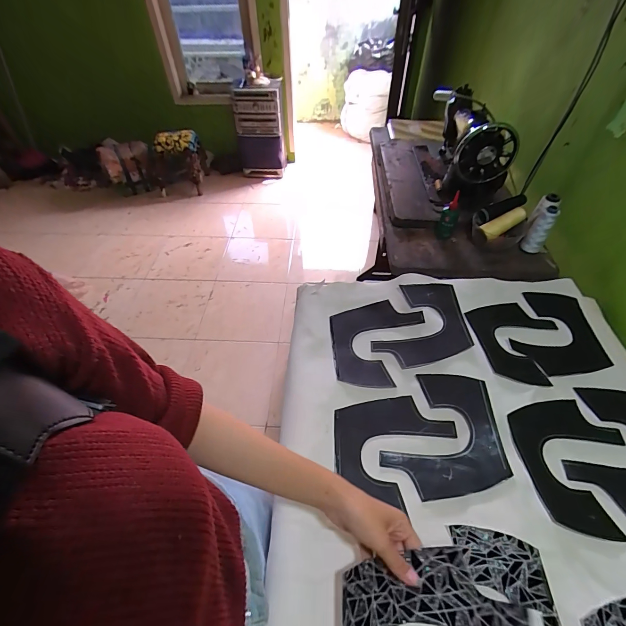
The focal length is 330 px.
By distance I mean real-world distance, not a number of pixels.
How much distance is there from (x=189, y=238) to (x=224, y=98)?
3.479ft

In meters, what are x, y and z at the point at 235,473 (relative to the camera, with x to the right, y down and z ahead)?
(-0.087, 0.180, 0.368)

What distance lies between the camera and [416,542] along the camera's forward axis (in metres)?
0.365

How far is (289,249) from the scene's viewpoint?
6.305 ft

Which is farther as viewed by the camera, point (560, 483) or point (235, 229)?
point (235, 229)

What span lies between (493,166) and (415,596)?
0.841 metres

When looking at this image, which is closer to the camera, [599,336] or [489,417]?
[489,417]

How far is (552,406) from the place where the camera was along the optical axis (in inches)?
20.14

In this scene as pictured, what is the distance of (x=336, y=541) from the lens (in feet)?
1.392

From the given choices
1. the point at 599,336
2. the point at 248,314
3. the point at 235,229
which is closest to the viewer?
the point at 599,336

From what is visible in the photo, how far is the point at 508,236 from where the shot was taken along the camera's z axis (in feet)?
2.491

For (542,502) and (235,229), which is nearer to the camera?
(542,502)

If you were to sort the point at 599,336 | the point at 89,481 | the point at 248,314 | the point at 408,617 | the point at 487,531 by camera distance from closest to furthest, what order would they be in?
the point at 89,481 < the point at 408,617 < the point at 487,531 < the point at 599,336 < the point at 248,314

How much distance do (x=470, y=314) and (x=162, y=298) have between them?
1502 millimetres

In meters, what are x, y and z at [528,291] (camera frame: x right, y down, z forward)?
(0.444, -0.045, 0.675)

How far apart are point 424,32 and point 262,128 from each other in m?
1.101

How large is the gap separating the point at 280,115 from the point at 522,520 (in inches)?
101.06

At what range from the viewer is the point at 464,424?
499 millimetres

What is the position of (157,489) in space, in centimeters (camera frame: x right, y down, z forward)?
(-8.6, 9.7, 18.0)

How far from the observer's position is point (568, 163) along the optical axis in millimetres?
789

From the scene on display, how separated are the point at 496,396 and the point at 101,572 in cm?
53.4

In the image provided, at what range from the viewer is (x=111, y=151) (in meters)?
2.231

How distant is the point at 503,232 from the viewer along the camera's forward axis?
787 mm
